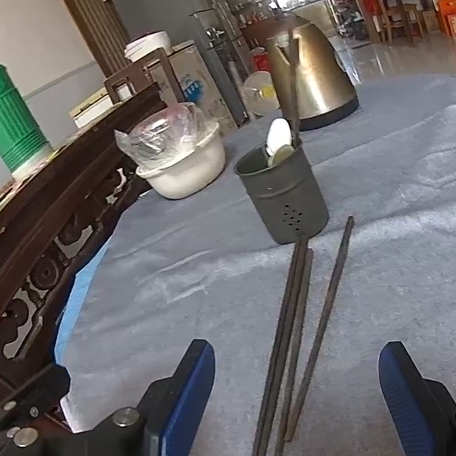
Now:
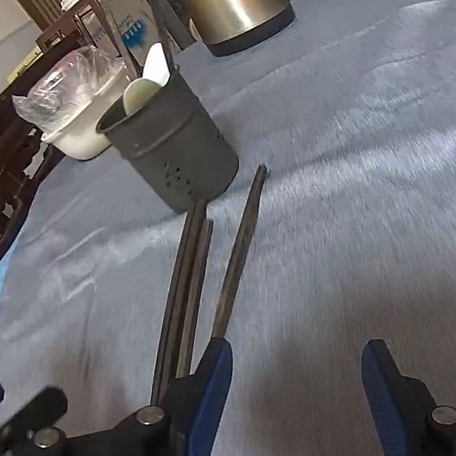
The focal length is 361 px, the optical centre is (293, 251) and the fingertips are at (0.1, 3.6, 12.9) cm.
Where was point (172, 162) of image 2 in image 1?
[292, 205]
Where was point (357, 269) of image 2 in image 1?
[418, 282]
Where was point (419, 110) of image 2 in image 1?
out of view
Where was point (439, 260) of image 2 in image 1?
out of view
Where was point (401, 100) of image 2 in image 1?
[444, 180]
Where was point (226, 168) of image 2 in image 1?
[322, 217]
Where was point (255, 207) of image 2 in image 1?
[347, 243]
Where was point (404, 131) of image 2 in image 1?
[446, 200]
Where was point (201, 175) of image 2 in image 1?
[308, 218]
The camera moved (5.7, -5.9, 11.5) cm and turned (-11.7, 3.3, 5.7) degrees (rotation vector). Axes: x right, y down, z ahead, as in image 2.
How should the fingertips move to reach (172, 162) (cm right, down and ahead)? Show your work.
Same point in image 1: (292, 205)
Lens distortion: too large to triangulate
Depth ≈ 25.2 cm
Right of the camera ≈ -9.0 cm
Down from the camera ≈ -6.6 cm
From the fingertips = (right, down, depth) − fingertips = (-9.0, -6.6, 25.2) − (0.1, 3.6, 12.9) = (-9.1, -10.2, 12.3) cm
Between the fingers? no
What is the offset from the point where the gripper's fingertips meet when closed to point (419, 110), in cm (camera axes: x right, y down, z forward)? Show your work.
Same point in image 1: out of view, so can't triangulate
Depth ≈ 25.1 cm
Right of the camera ≈ 9.7 cm
Down from the camera ≈ -10.9 cm
From the fingertips = (right, down, depth) − fingertips = (9.7, -10.9, 25.1) − (0.1, 3.6, 12.9) = (9.6, -14.5, 12.2) cm
Between the fingers? no
